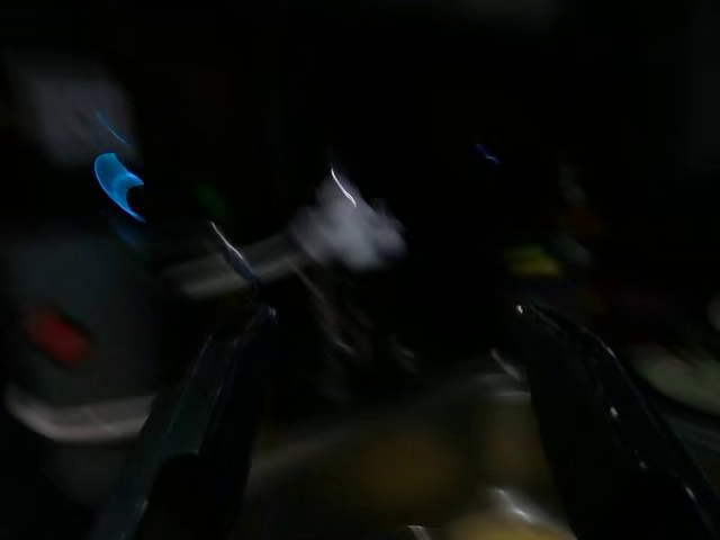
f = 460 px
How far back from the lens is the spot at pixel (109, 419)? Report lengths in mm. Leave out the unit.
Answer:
389
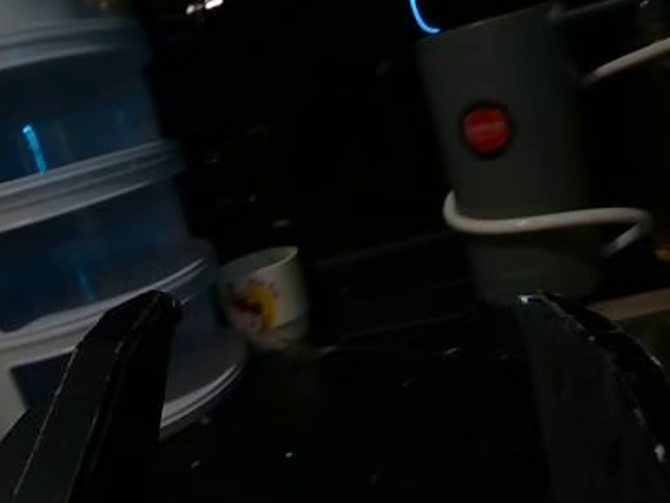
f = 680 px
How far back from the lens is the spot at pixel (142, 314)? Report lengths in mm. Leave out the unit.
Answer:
92
